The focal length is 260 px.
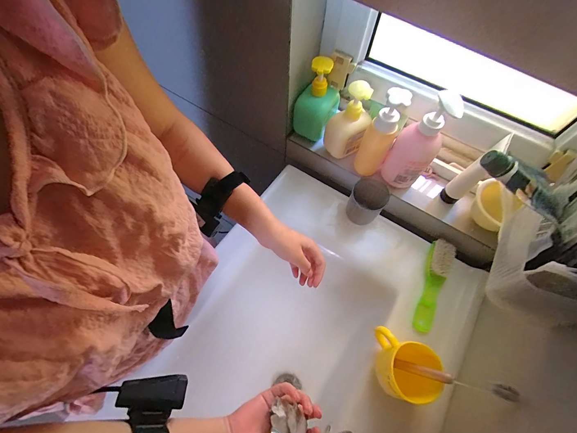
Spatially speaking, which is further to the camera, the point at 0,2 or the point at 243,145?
the point at 243,145

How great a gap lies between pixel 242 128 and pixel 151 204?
1.770ft

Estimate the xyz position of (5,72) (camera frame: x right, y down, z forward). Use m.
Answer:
(-0.149, -0.076, 0.138)

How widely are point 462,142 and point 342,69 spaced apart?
0.962 ft

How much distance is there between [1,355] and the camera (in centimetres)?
15.1

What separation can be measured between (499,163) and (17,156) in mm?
399

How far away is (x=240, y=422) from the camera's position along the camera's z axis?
0.32 m

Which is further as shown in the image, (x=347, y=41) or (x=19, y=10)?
(x=347, y=41)

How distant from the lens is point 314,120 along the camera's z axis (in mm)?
584

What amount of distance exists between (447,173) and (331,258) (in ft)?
1.03

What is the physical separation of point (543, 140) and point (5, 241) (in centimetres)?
63.7

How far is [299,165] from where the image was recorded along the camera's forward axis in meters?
0.66

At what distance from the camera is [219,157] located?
0.39 metres

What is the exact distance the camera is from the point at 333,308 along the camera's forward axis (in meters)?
0.58

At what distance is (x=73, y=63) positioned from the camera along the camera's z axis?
0.16 m

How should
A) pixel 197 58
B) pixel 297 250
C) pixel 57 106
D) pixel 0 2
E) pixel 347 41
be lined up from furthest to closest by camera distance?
pixel 197 58 > pixel 347 41 > pixel 297 250 > pixel 57 106 > pixel 0 2

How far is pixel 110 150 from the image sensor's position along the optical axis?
0.583 ft

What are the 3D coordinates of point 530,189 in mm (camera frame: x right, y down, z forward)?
(268, -30, 290)

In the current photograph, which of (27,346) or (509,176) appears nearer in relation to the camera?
(27,346)

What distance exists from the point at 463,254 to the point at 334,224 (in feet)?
0.89

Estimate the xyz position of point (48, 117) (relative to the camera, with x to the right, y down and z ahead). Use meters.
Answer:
(-0.139, -0.057, 0.152)

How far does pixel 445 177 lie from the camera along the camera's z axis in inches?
22.96

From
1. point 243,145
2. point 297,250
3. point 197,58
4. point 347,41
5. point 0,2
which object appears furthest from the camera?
point 243,145
